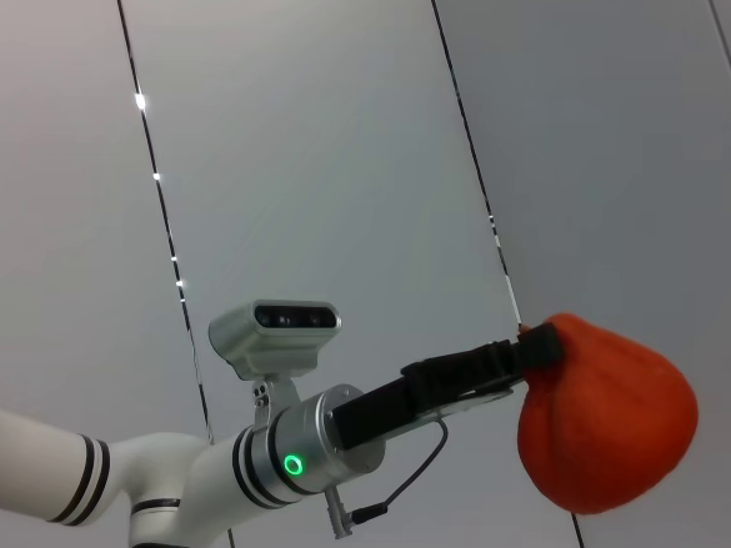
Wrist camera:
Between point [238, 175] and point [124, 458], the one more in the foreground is point [124, 458].
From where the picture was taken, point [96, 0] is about 93.2 cm away.
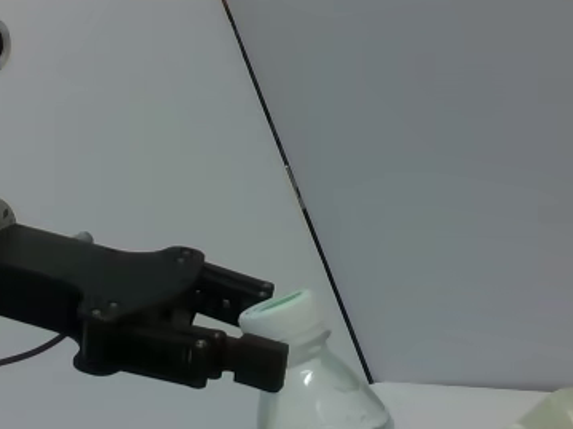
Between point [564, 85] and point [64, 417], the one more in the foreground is point [564, 85].
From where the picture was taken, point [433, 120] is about 75.5 cm away.
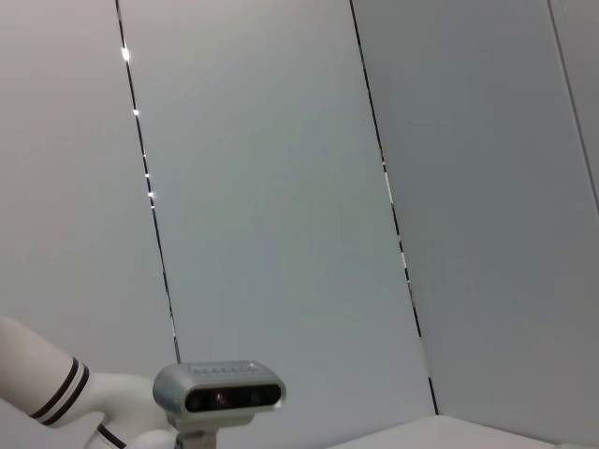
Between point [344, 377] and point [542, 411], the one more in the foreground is point [542, 411].
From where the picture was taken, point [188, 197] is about 91.6 cm away.
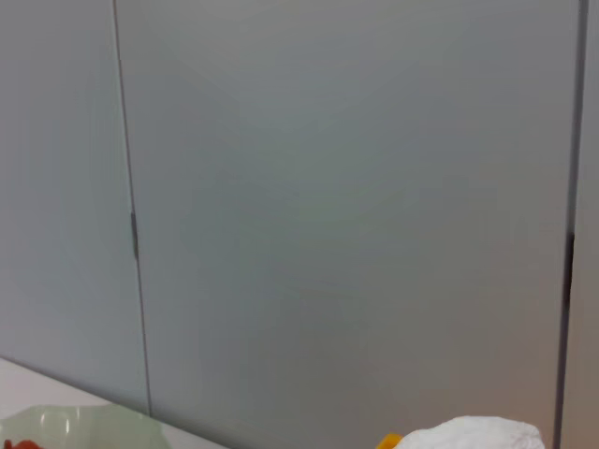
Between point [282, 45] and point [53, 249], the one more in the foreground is point [282, 45].
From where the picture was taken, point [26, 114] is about 64.2 cm away.
